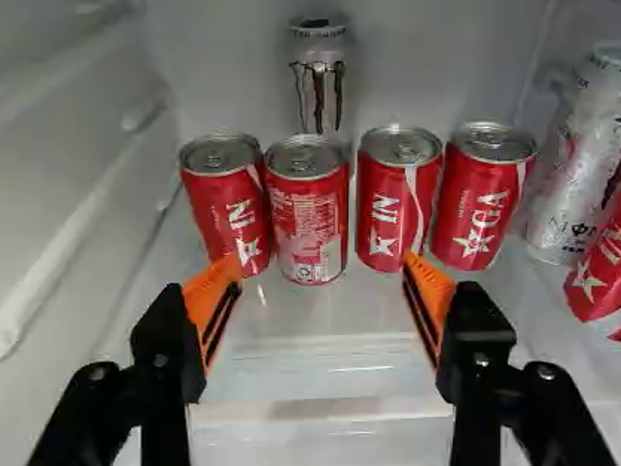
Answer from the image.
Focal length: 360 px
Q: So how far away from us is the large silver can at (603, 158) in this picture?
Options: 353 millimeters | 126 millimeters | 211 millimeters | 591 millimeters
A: 211 millimeters
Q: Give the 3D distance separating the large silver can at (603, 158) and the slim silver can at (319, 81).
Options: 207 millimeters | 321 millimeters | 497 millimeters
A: 207 millimeters
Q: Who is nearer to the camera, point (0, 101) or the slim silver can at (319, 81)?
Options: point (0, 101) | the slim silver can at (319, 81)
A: point (0, 101)
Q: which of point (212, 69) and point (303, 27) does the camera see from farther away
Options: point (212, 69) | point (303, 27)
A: point (212, 69)
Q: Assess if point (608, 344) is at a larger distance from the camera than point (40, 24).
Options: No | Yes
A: Yes
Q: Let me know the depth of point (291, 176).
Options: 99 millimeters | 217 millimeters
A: 217 millimeters
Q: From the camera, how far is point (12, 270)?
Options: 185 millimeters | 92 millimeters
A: 185 millimeters
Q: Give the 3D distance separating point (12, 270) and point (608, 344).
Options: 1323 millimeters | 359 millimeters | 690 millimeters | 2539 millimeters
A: 359 millimeters
